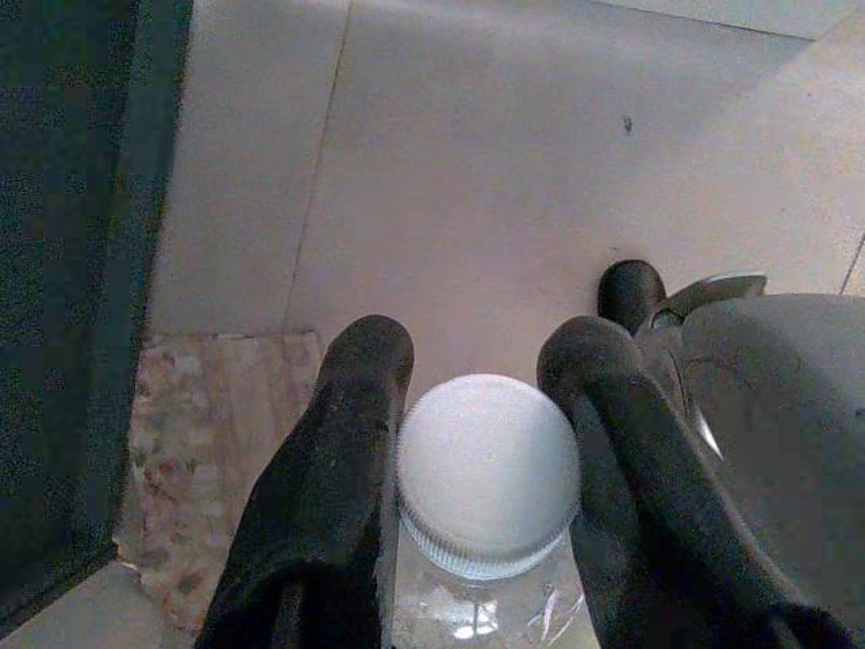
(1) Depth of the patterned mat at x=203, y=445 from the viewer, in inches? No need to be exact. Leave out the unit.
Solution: 27
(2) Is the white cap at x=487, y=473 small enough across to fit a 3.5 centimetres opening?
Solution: Yes.
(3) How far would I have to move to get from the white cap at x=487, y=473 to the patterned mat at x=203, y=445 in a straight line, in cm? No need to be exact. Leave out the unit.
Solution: 69
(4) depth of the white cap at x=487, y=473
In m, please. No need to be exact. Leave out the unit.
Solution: 0.08
